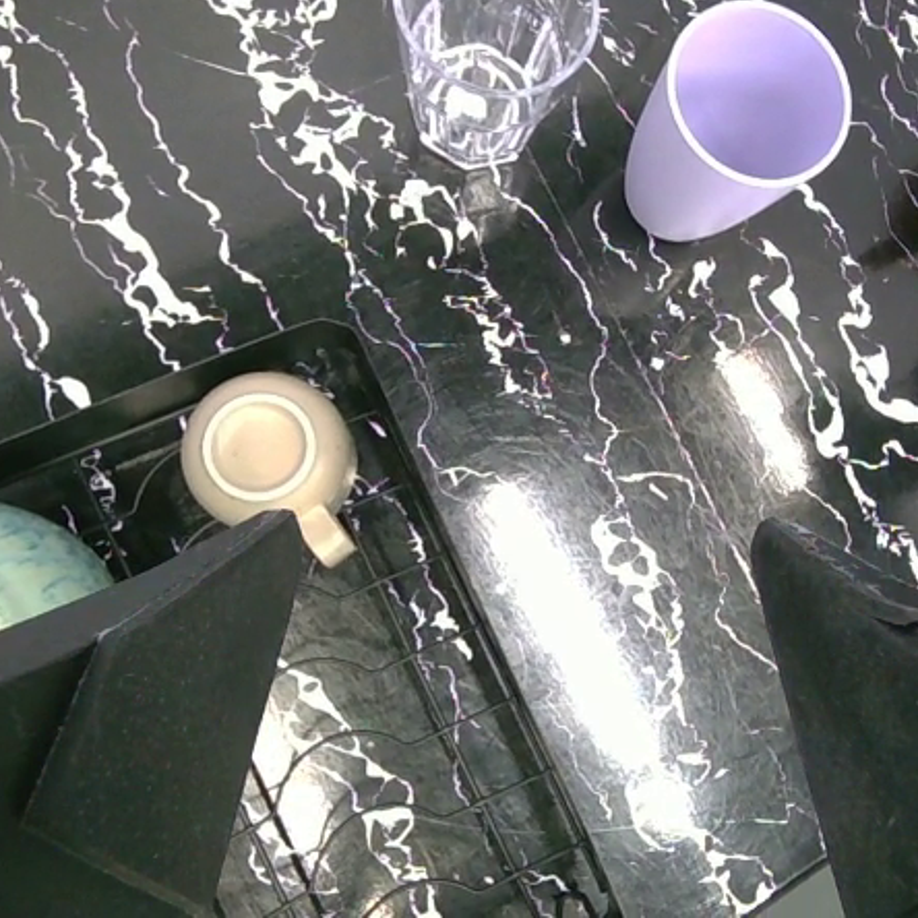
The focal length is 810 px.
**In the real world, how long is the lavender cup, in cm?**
10.8 centimetres

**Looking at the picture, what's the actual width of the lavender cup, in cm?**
7.3 centimetres

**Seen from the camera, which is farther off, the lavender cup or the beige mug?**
The lavender cup

